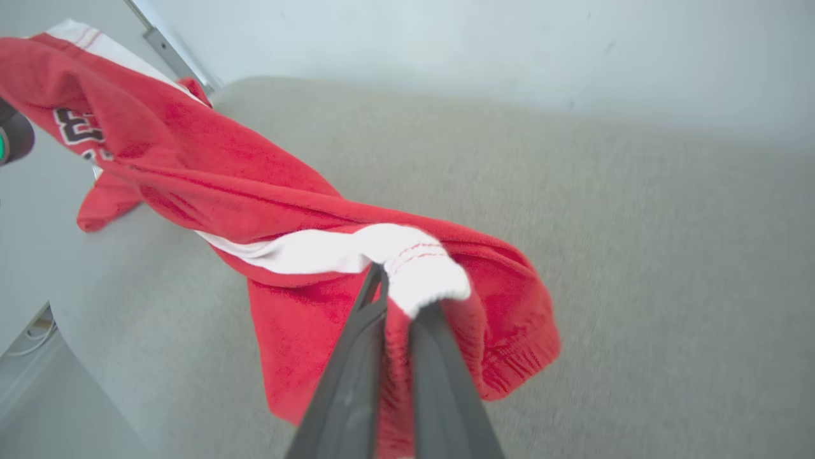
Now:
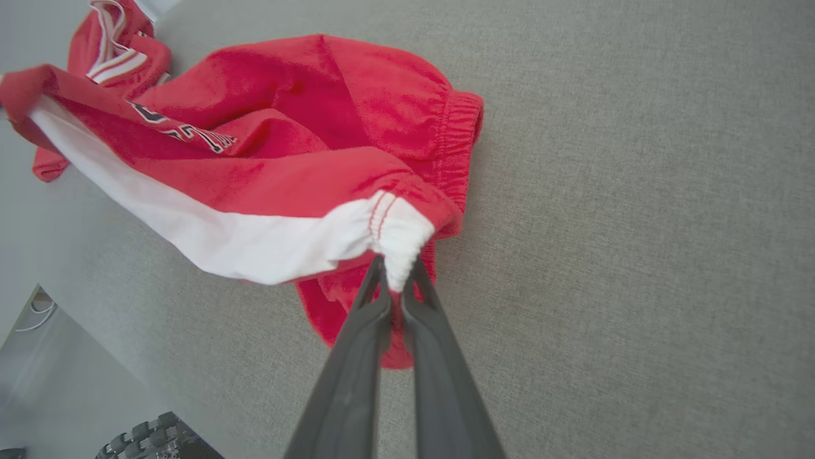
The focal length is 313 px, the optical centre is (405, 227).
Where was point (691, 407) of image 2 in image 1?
out of view
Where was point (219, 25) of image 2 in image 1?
[279, 122]
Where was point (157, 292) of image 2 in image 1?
[189, 370]
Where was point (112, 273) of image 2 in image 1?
[144, 339]
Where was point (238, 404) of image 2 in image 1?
out of view
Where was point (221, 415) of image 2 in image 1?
out of view
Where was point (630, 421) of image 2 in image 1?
out of view
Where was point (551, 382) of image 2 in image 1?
out of view
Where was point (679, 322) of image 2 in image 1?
out of view
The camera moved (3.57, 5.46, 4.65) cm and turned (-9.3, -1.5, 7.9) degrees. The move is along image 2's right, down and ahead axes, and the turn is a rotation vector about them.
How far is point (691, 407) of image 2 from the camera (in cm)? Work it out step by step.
In image 1: out of view, so can't triangulate
Depth by eye: about 13.3 cm
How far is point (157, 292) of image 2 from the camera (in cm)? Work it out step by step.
In image 1: (189, 370)
Lens distortion: small
Without the rotation = (189, 370) rotated by (9.3, 1.5, -7.9) degrees = (230, 336)
Disparity in x = 230 - 157 = 73 px
Pixels from centre = 230 - 405 = -175 px
Depth = (focal length * move right - pixels from centre * move ahead) / disparity = (313 * 3.57 - (-175) * 4.65) / 73 = (1117.41 - (-813.75)) / 73 = 1931.16 / 73 = 26.5 cm
